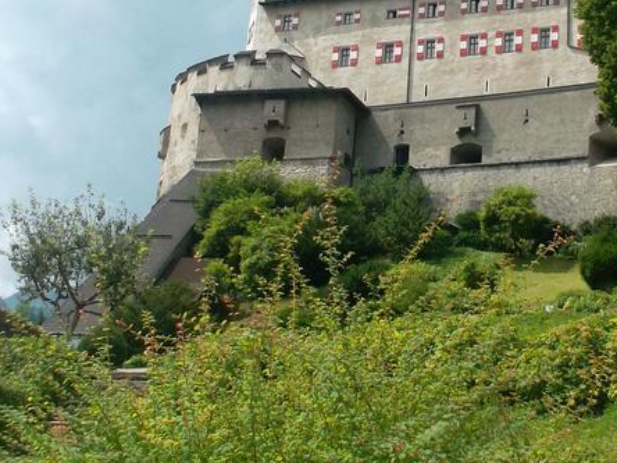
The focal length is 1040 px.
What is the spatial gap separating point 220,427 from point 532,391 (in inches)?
82.7

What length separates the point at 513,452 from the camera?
4.48m

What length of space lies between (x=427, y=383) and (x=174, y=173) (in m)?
50.9

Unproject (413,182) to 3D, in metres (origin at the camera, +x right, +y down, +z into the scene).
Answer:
(4.39, -2.03, 43.26)

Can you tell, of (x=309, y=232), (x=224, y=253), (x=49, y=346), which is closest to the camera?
(x=49, y=346)

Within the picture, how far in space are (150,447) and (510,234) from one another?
33.5 metres

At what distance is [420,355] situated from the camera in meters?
5.10

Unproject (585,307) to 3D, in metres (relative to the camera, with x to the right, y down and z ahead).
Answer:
(5.28, 1.46, 19.63)

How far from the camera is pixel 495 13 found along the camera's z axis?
54.1 meters

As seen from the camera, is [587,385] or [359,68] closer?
[587,385]

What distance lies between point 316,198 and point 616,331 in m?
24.6

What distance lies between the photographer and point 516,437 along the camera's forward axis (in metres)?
4.66

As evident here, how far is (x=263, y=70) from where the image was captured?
52296mm

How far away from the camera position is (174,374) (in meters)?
5.16

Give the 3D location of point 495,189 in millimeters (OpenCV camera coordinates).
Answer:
(7740, -1719, 42630)

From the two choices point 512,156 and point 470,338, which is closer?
point 470,338

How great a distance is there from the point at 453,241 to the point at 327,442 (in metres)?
33.9

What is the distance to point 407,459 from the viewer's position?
4.25m

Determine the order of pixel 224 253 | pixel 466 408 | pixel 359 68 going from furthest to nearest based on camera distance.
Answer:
pixel 359 68, pixel 224 253, pixel 466 408

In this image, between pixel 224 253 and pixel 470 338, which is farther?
pixel 224 253

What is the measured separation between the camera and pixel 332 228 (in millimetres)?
6339

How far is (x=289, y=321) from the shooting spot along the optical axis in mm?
5896

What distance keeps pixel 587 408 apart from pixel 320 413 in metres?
1.59
